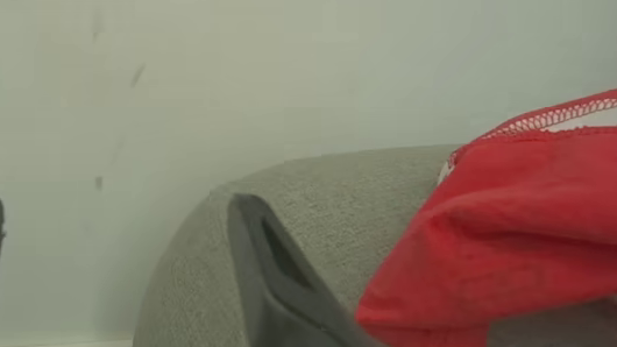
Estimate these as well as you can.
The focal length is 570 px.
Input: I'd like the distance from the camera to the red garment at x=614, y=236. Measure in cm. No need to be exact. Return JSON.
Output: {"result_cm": 17}
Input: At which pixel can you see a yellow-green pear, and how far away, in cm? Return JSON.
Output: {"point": null, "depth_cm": null}
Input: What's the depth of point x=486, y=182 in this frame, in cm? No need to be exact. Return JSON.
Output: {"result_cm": 21}
